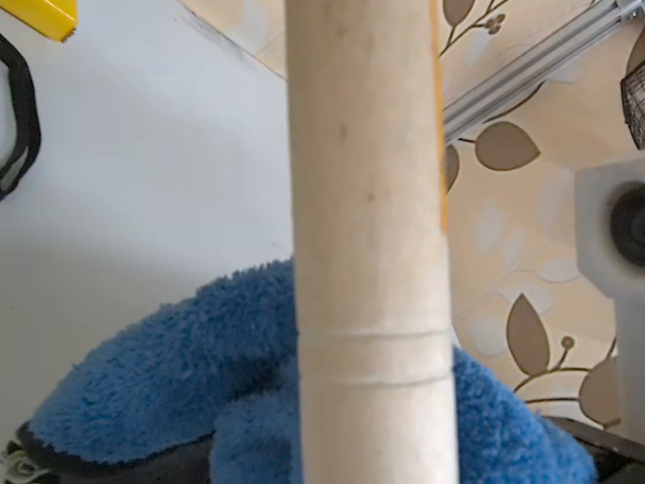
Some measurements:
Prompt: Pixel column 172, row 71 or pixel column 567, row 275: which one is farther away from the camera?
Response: Pixel column 567, row 275.

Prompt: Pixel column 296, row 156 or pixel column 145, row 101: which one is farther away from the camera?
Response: Pixel column 145, row 101.

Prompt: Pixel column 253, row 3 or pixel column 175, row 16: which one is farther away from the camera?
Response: Pixel column 253, row 3.

